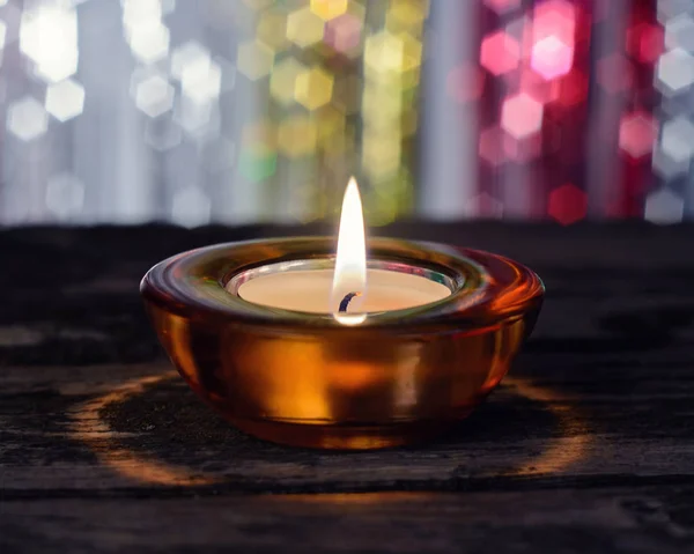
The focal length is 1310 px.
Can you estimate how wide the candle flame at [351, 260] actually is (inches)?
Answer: 0.2 in
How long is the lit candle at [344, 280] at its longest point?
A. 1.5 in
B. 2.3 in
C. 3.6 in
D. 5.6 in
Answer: A.
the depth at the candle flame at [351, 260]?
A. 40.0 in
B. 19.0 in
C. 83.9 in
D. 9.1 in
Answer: D.
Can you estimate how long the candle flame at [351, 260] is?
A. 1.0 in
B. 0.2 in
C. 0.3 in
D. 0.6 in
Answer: A.
